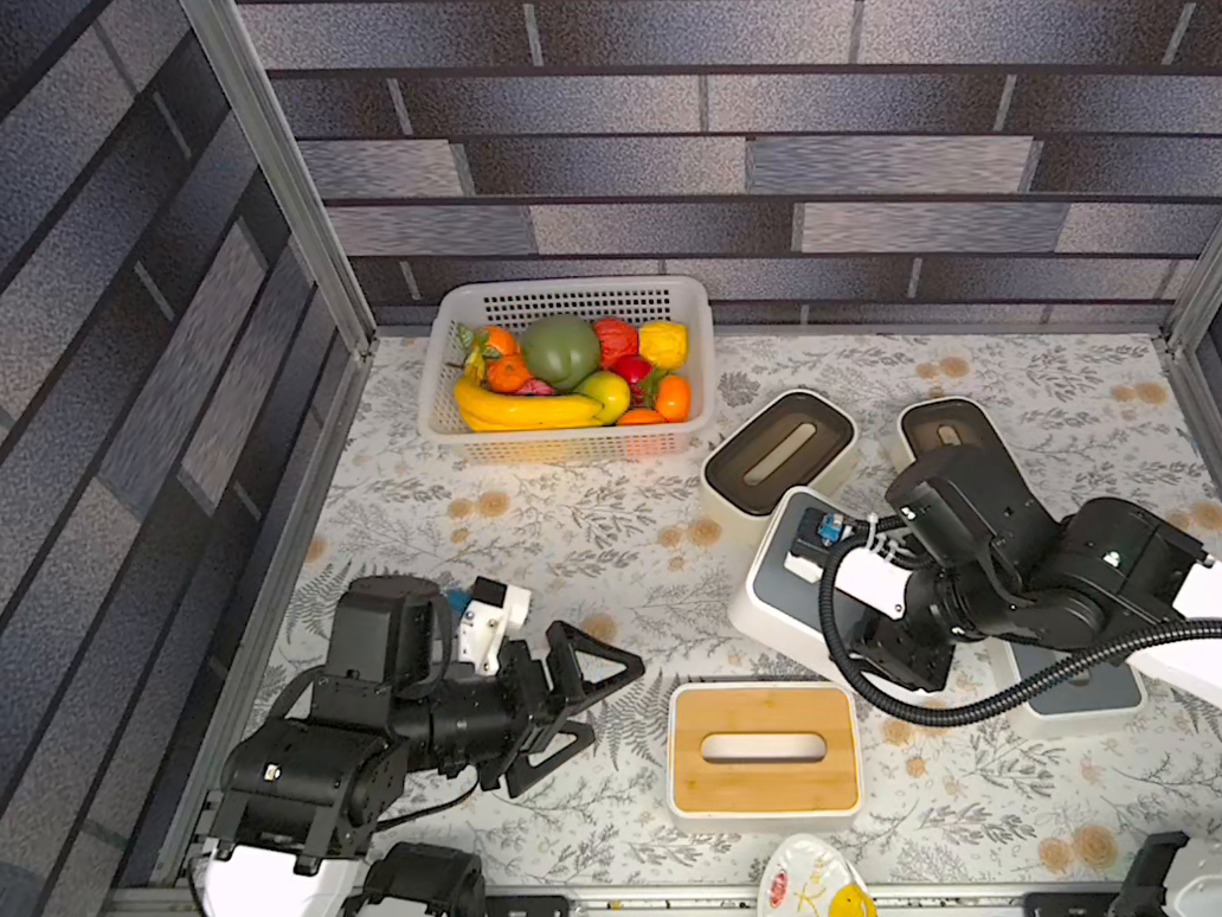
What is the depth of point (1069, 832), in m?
0.817
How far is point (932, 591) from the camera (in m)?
0.586
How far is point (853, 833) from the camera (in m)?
0.818
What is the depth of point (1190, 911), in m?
0.620
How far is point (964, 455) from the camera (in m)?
0.531
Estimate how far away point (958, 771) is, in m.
0.854
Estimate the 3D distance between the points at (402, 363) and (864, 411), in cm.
64.6
